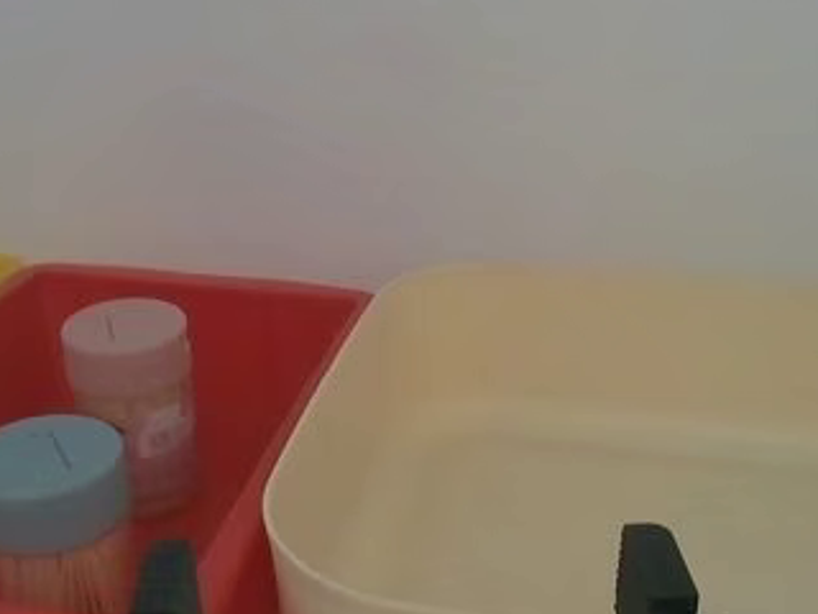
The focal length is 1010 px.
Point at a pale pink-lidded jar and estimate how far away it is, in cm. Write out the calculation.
Pixel: (123, 346)
Edges: (119, 299), (150, 514)
Span in pixels = sqrt((150 - 119)^2 + (514 - 299)^2) = 217 px
True span ≈ 8.8 cm
Distance from the camera = focal length * true span / span in pixels = 1010 * 8.8 / 217 = 41.0 cm
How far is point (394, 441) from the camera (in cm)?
45.4
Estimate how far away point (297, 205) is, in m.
0.527
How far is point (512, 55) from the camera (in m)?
0.463
